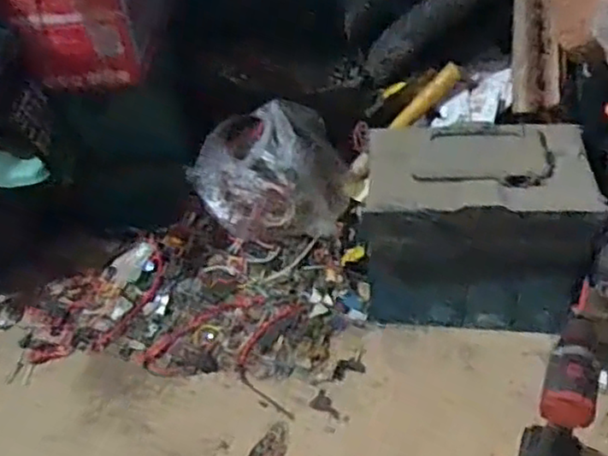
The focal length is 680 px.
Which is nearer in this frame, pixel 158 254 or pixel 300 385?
pixel 300 385

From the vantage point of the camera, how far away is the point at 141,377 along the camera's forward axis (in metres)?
1.090

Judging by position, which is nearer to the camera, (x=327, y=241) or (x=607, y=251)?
(x=607, y=251)

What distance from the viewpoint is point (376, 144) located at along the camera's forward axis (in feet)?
3.394

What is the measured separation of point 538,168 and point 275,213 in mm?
457

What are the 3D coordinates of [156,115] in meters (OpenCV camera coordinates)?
(-0.279, -0.212, 1.294)

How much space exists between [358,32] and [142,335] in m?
0.664

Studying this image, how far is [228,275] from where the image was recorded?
121.7 centimetres

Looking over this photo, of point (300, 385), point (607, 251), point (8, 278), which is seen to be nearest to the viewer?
point (607, 251)

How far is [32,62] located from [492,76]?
76.9cm

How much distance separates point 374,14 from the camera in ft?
4.063

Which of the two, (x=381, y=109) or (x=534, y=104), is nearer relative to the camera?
(x=534, y=104)

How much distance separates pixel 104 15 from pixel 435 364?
72.7cm

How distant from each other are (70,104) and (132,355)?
426 millimetres

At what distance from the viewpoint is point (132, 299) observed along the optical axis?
1.192 meters

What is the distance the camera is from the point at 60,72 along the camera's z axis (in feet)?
3.592

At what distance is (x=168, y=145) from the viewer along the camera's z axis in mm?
1326

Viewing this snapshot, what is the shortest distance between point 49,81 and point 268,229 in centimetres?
43.8

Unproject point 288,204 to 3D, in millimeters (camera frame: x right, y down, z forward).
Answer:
(-28, -41, 1212)

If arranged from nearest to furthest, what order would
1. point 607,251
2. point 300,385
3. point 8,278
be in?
point 607,251 < point 300,385 < point 8,278

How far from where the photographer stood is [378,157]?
1.015 meters

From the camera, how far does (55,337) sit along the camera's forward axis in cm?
114.8

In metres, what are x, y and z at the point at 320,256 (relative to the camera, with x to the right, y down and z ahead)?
(0.029, 0.051, 1.225)
